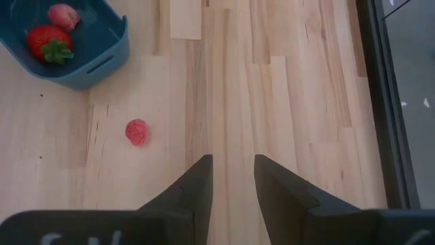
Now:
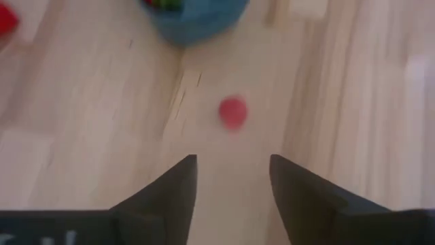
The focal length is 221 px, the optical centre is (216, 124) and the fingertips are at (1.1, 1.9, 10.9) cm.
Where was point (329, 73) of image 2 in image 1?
[212, 79]
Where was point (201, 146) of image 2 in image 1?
[119, 167]
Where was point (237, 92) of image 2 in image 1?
[140, 113]
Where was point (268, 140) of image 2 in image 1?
[172, 145]
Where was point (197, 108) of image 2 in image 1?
[110, 135]
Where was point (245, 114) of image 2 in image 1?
[149, 130]
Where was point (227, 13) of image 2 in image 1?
[117, 54]
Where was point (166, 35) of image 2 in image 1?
[69, 85]
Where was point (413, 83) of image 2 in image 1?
[277, 75]
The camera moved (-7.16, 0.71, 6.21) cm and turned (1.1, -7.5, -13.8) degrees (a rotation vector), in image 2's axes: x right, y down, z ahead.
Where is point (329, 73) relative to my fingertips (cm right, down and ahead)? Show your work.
In image 1: (212, 79)
Lens distortion: small
With the camera's turn undone = (212, 79) rotated by (-1.1, 7.5, 13.8) degrees = (251, 87)
Shift in x = 251 − 329 = -78 px
Pixels from centre = 251 − 216 = 35 px
Depth = (focal length × move right − pixels from centre × move ahead) ÷ shift = (221 × (-7.16) − 35 × 6.21) ÷ (-78) = (-1582.36 − 217.35) ÷ (-78) = -1799.71 ÷ (-78) = 23.1 cm
Right of the camera ≈ 12.0 cm
Down from the camera ≈ -5.4 cm
Offset = (right, down, depth) − fingertips = (12.0, -5.4, 23.1) − (1.1, 1.9, 10.9) = (10.9, -7.3, 12.2) cm
Would the fingertips close on that exact spot? no
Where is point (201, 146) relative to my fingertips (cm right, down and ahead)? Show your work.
In image 1: (119, 167)
Lens distortion: small
With the camera's turn undone = (119, 167) rotated by (-1.1, 7.5, 13.8) degrees = (144, 149)
Shift in x = 144 − 201 = -57 px
Pixels from centre = 144 − 216 = -72 px
Depth = (focal length × move right − pixels from centre × move ahead) ÷ shift = (221 × (-7.16) − (-72) × 6.21) ÷ (-57) = (-1582.36 − (-447.12)) ÷ (-57) = -1135.24 ÷ (-57) = 19.9 cm
Right of the camera = (x − centre x) × depth ÷ focal length = (201 − 216) × 19.9 ÷ 221 = -1.4 cm
Down from the camera = (y − centre y) × depth ÷ focal length = (146 − 124) × 19.9 ÷ 221 = 2.0 cm
Offset = (right, down, depth) − fingertips = (-1.4, 2.0, 19.9) − (1.1, 1.9, 10.9) = (-2.5, 0.1, 9.0) cm
Would the fingertips close on that exact spot? no
